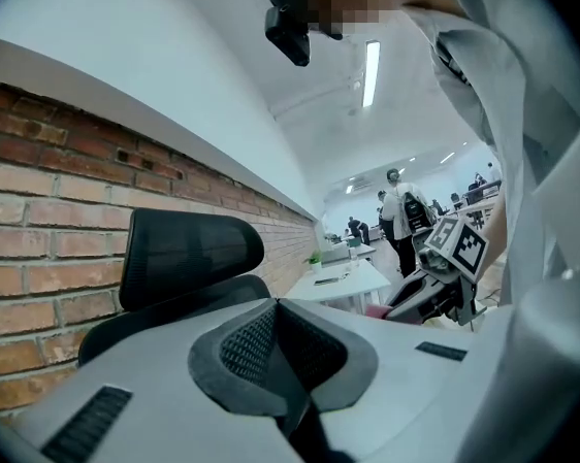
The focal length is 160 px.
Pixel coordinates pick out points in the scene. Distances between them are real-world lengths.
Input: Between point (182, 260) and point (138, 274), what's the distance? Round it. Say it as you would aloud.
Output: Nine centimetres.
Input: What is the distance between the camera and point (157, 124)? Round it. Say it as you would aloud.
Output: Twenty-eight centimetres.
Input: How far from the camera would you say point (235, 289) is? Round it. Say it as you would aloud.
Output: Forty-eight centimetres.
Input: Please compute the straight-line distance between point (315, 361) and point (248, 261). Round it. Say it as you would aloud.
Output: Thirty-eight centimetres.
